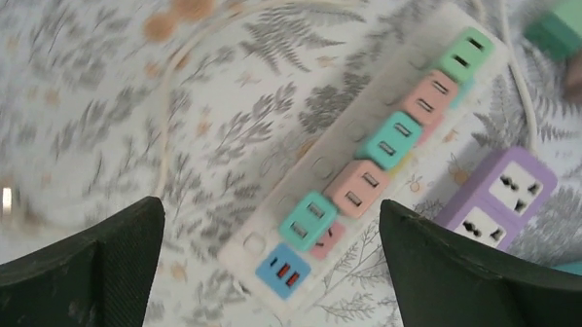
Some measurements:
To center on the white power strip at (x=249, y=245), the arm must translate left.
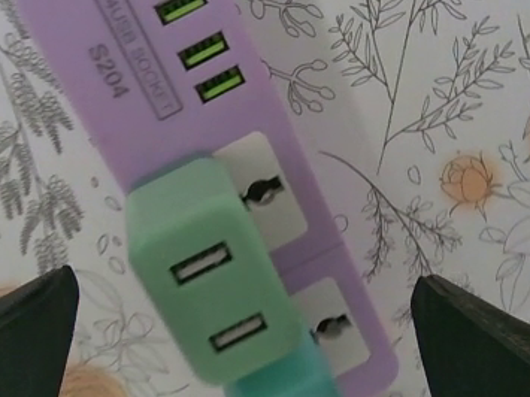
To center on the purple socket at (x=87, y=6), the arm must translate left.
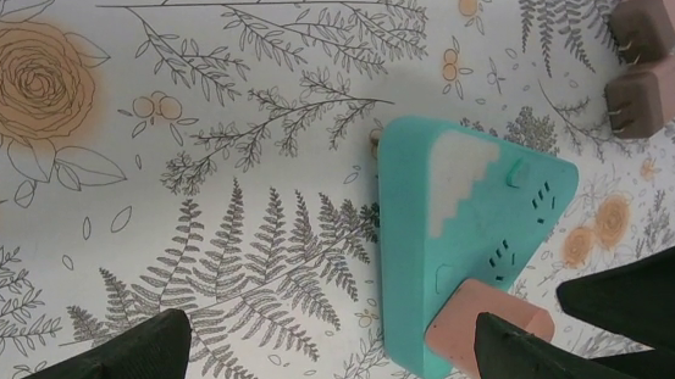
To center on the brownish block at (x=646, y=95), the arm must translate right.
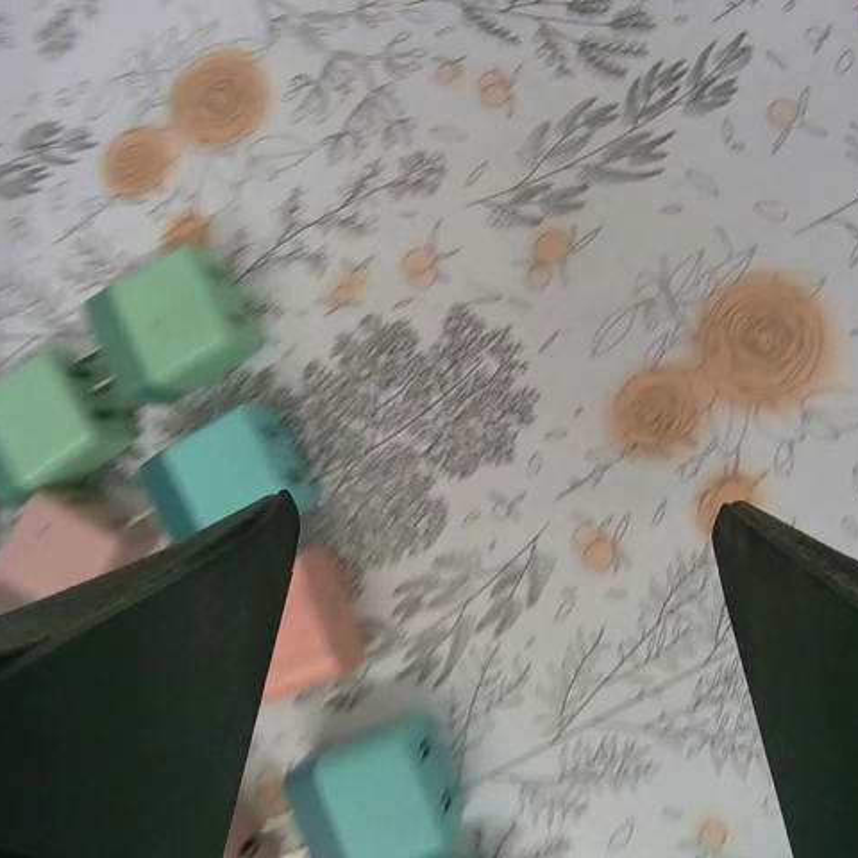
To center on the teal charger at (x=242, y=460), the arm must translate left.
